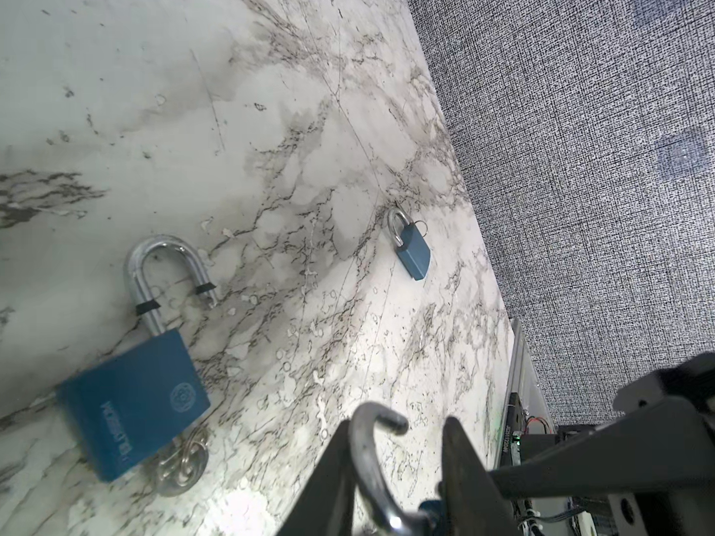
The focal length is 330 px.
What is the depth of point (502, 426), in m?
0.469
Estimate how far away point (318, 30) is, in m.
0.304
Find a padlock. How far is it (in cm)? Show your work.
Position in the image: (408, 239)
Edges: (390, 209), (425, 274)
Apparent size = √((425 − 390)² + (274 − 209)²) = 74 px
True size ≈ 7.2 cm
Distance from the camera = focal length × true size ÷ apparent size = 330 × 7.2 ÷ 74 = 32.1 cm
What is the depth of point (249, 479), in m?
0.155
